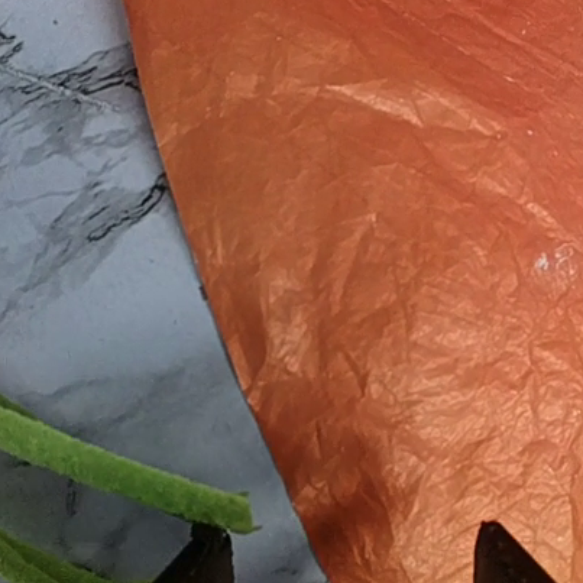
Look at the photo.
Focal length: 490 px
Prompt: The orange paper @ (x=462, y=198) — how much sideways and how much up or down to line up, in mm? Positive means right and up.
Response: +31, +56

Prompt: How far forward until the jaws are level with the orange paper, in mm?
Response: 68

